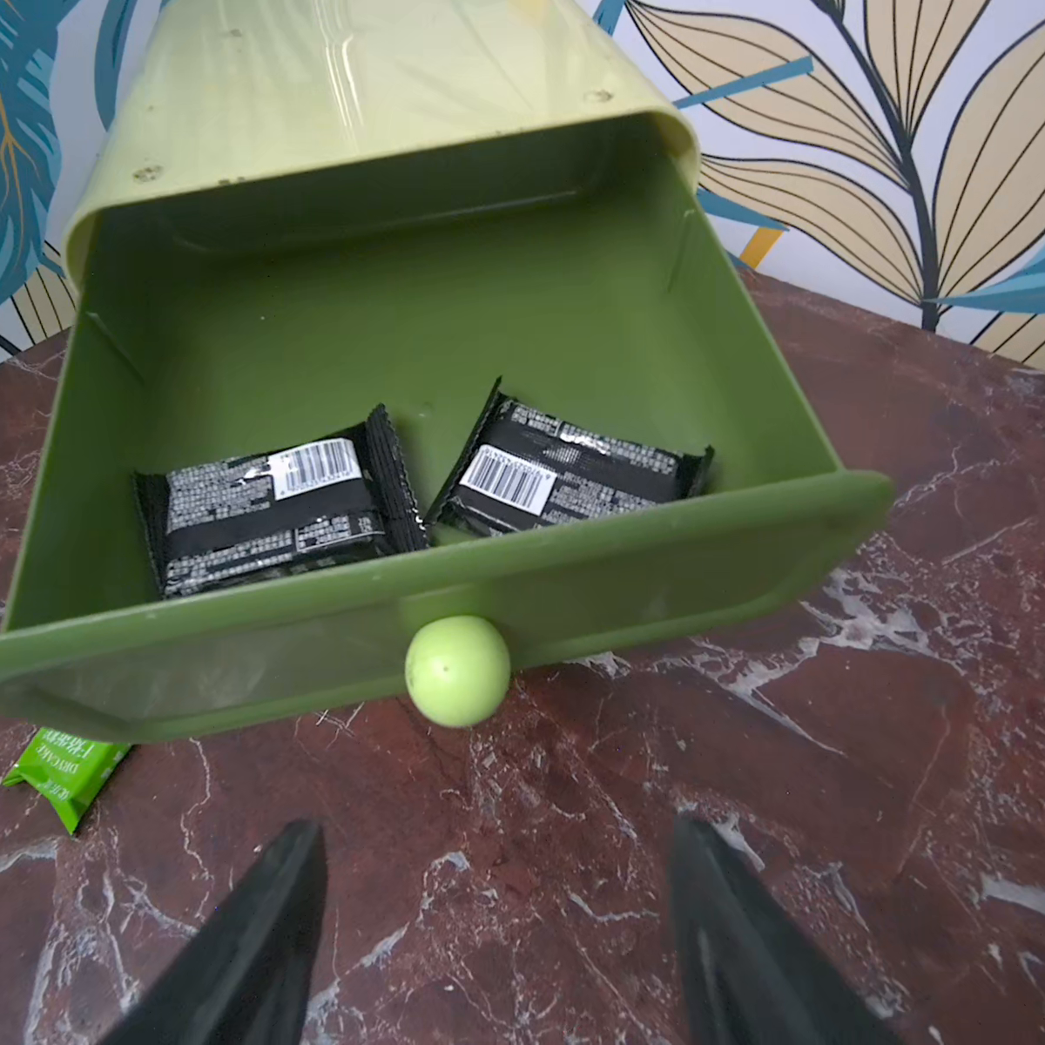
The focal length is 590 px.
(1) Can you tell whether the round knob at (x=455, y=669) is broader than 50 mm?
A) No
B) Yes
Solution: A) No
